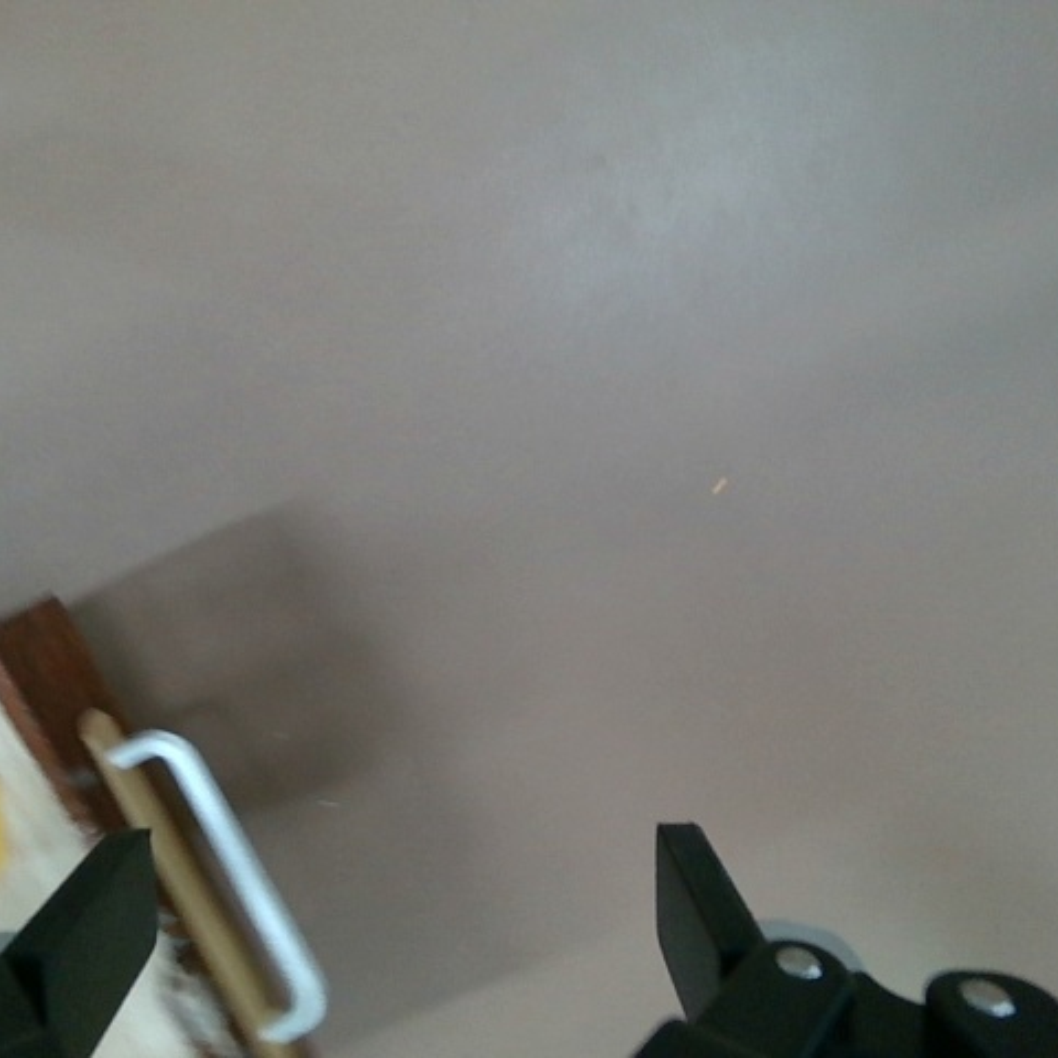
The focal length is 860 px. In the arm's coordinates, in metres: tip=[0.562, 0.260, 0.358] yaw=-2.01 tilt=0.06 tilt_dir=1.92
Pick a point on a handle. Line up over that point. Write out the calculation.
Handle: pixel (258, 898)
Spot straight below the gripper: (461, 539)
Offset right in the image ≈ -0.095 m
Offset up in the image ≈ -0.153 m
Image right, in the arm's axes = (cos(yaw), sin(yaw)) = (cos(-2.01), sin(-2.01)) = (-0.425, -0.905)
Image up, in the arm's axes = (-sin(yaw), cos(yaw)) = (0.905, -0.425)
Move = offset right * image right + offset up * image up = -0.095 * (-0.425, -0.905) + (-0.153) * (0.905, -0.425) = (-0.098, 0.151) m
Goal = tip + move = (0.562, 0.260) + (-0.098, 0.151) = (0.464, 0.411) m
Distance to move = sqrt((-0.098)^2 + 0.151^2) = 0.180 m
Lined up before moving (within 0.02 m)? 0.180 >= 0.02, so no
